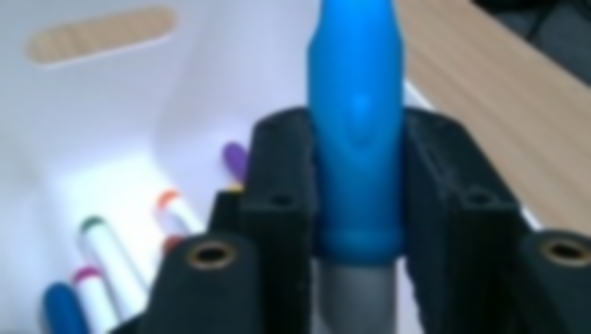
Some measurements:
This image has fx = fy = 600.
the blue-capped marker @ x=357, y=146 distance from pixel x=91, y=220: 282 millimeters
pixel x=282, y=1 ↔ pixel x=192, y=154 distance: 128 millimeters
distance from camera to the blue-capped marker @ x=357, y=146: 97 millimeters
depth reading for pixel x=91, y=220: 348 millimeters
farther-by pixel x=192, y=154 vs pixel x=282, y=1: 79 millimeters
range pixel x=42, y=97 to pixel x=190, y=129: 97 millimeters
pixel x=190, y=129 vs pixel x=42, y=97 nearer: Pixel x=42, y=97
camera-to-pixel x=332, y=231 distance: 97 millimeters
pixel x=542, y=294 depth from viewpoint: 64 millimeters
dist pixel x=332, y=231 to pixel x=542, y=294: 39 millimeters
